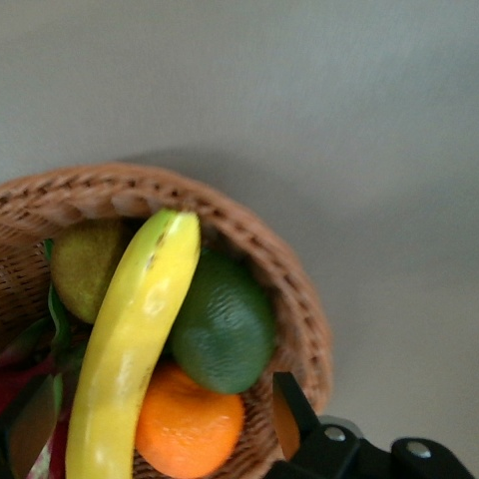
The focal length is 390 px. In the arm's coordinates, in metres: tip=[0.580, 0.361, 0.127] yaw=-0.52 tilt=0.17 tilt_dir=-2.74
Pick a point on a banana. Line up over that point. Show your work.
Banana: at (133, 340)
Going straight down, the gripper lands at: (177, 327)
Gap right in the picture: about -0.020 m
Gap up in the picture: about 0.001 m
Picture right, in the arm's axes = (cos(yaw), sin(yaw)) = (cos(-0.52), sin(-0.52)) = (0.868, -0.497)
Picture up, in the arm's axes = (-sin(yaw), cos(yaw)) = (0.497, 0.868)
Move = gap right * picture right + gap up * picture up = -0.020 * (0.868, -0.497) + 0.001 * (0.497, 0.868) = (-0.017, 0.011) m
New position = tip + move = (0.580, 0.361) + (-0.017, 0.011) = (0.563, 0.372) m
Distance to move = sqrt((-0.017)^2 + 0.011^2) = 0.02025 m
Lined up before the move (within 0.02 m)? 0.02025 >= 0.02, so no
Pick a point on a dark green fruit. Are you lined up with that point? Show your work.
Dark green fruit: at (222, 319)
Going straight down, the gripper lands at: (177, 327)
Gap right in the picture: about 0.024 m
Gap up in the picture: about 0.007 m
Picture right, in the arm's axes = (cos(yaw), sin(yaw)) = (cos(-0.52), sin(-0.52)) = (0.868, -0.497)
Picture up, in the arm's axes = (-sin(yaw), cos(yaw)) = (0.497, 0.868)
Move = gap right * picture right + gap up * picture up = 0.024 * (0.868, -0.497) + 0.007 * (0.497, 0.868) = (0.024, -0.006) m
New position = tip + move = (0.580, 0.361) + (0.024, -0.006) = (0.604, 0.355) m
Distance to move = sqrt(0.024^2 + (-0.006)^2) = 0.025 m
Lined up (within 0.02 m)? 0.025 >= 0.02, so no
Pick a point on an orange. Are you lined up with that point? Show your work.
Orange: at (192, 430)
Going straight down, the gripper lands at: (177, 327)
Gap right in the picture: about 0.008 m
Gap up in the picture: about -0.068 m
Picture right, in the arm's axes = (cos(yaw), sin(yaw)) = (cos(-0.52), sin(-0.52)) = (0.868, -0.497)
Picture up, in the arm's axes = (-sin(yaw), cos(yaw)) = (0.497, 0.868)
Move = gap right * picture right + gap up * picture up = 0.008 * (0.868, -0.497) + (-0.068) * (0.497, 0.868) = (-0.027, -0.063) m
New position = tip + move = (0.580, 0.361) + (-0.027, -0.063) = (0.553, 0.298) m
Distance to move = sqrt((-0.027)^2 + (-0.063)^2) = 0.069 m
Lined up (within 0.02 m)? 0.069 >= 0.02, so no
